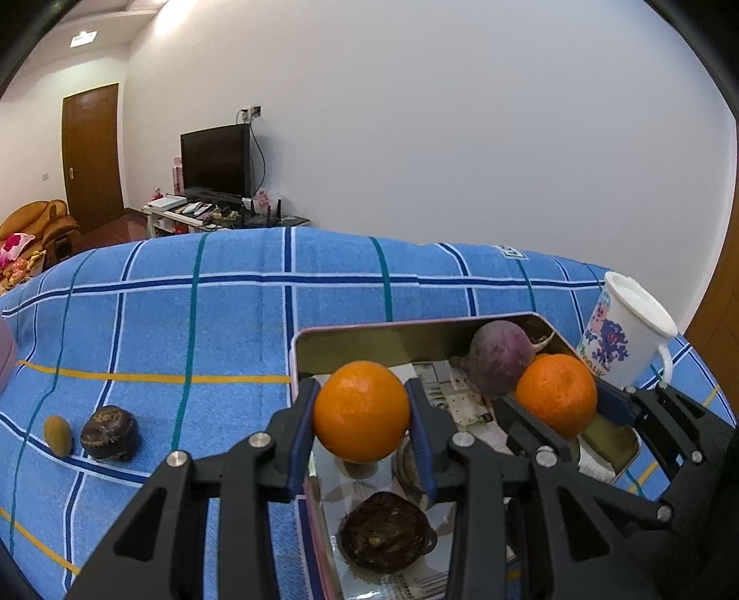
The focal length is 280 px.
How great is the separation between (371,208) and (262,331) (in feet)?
3.768

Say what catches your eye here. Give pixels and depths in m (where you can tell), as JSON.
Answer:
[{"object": "dark brown fruit", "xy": [384, 531], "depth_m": 0.092}, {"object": "metal tray", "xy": [370, 328], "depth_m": 0.169}, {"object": "small green-brown fruit", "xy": [58, 434]}, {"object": "blue checked cloth", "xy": [185, 323], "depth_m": 0.186}]

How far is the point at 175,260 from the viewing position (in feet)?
0.653

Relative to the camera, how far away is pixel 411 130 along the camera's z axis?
954mm

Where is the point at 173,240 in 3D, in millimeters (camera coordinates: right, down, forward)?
(-173, -69, 210)

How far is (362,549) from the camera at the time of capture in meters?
0.088

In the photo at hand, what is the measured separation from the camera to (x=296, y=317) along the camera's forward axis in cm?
20.7

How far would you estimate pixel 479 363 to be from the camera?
0.575ft

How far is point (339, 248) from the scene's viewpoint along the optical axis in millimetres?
227

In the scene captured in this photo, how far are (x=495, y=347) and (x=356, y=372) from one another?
0.368 feet

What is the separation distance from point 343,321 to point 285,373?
2.30 inches

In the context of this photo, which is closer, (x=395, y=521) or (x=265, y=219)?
(x=395, y=521)

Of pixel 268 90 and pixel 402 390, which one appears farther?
pixel 268 90

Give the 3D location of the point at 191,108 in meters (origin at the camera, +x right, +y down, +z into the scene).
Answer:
(-1.288, -1.570, 1.407)

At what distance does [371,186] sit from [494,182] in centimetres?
53.9

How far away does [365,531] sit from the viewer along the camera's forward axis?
0.093 m

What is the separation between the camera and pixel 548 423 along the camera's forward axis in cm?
10.3

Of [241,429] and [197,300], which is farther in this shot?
[197,300]
